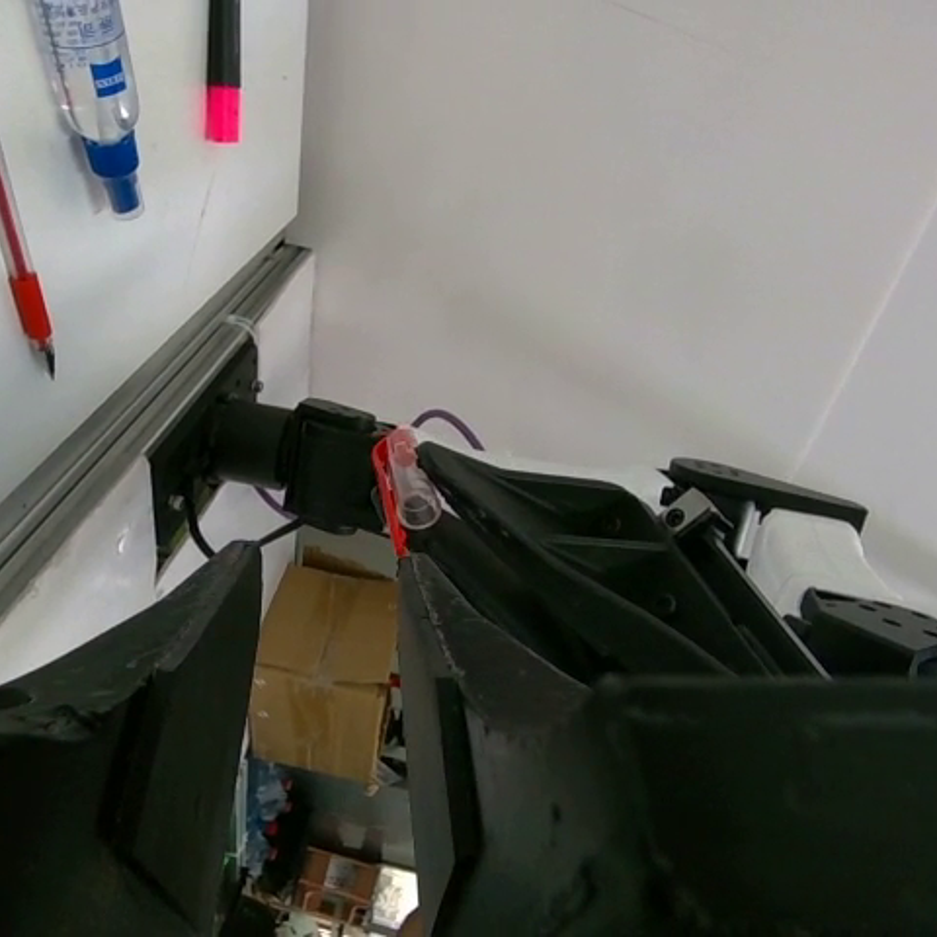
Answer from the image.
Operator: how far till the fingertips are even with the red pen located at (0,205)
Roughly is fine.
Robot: 18 centimetres
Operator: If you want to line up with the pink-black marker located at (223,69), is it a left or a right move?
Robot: left
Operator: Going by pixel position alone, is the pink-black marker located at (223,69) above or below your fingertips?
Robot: above
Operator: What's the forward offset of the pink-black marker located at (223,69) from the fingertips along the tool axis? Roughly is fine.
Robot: 40 centimetres
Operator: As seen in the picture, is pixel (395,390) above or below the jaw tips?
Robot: above
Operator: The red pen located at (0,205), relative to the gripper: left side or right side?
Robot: left
